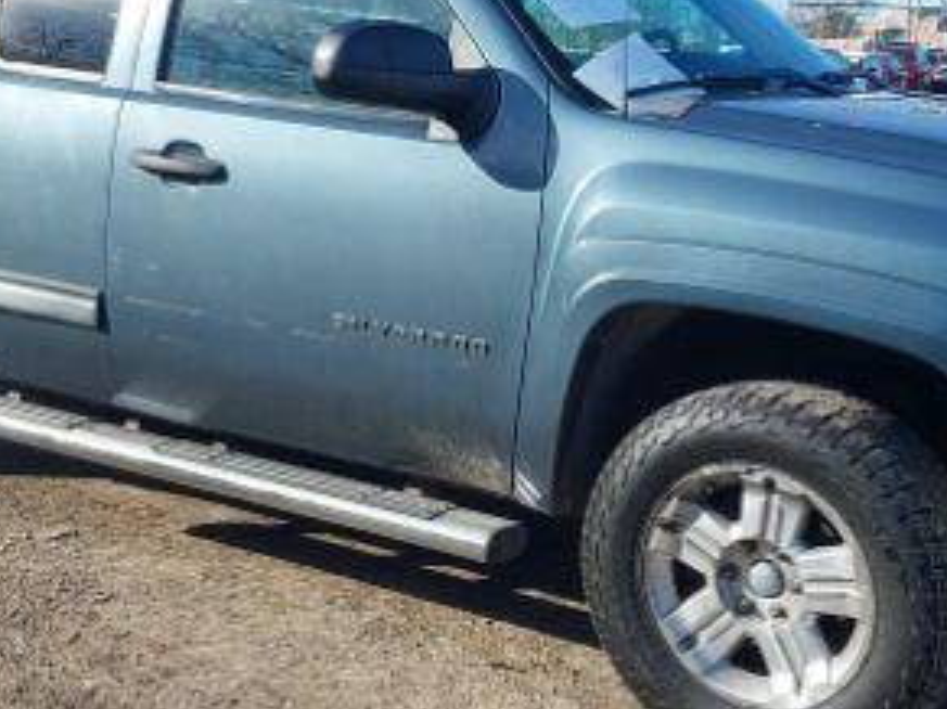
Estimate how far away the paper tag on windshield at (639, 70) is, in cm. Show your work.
Opposite edges: (574, 72), (690, 80)
True span: about 27.5 cm
Span in the image = sqrt((690 - 574)^2 + (80 - 72)^2) = 116 px
Focal length: about 1800 px
Distance from the camera = focal length * true span / span in the image = 1800 * 27.5 / 116 = 426.7 cm
